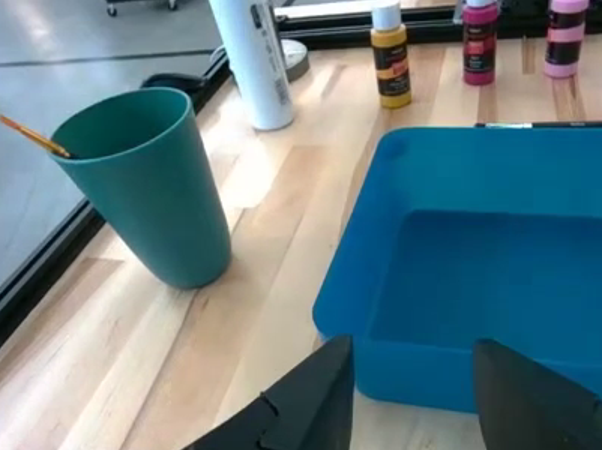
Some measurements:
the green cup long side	0.127 m
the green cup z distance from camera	0.277 m
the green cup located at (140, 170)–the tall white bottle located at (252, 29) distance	0.226 m
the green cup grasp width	0.071 m
